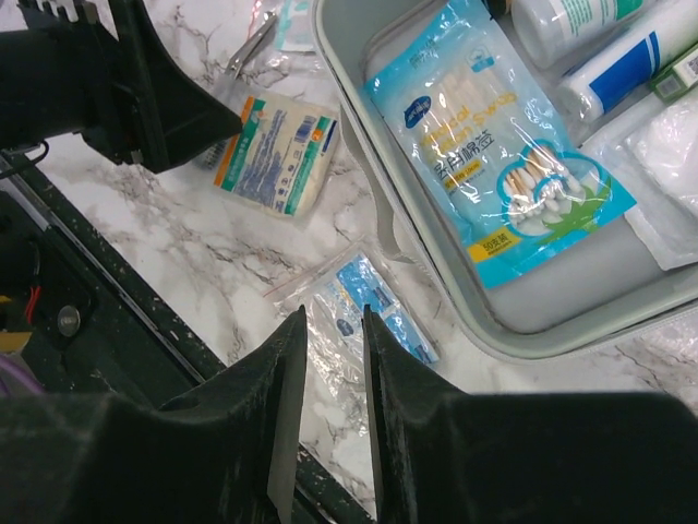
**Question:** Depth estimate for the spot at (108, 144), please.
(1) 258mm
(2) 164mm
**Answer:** 1

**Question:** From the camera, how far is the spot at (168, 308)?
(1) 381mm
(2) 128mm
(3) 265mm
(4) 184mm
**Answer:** 1

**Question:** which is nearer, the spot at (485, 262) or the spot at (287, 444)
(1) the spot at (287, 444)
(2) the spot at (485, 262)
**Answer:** 1

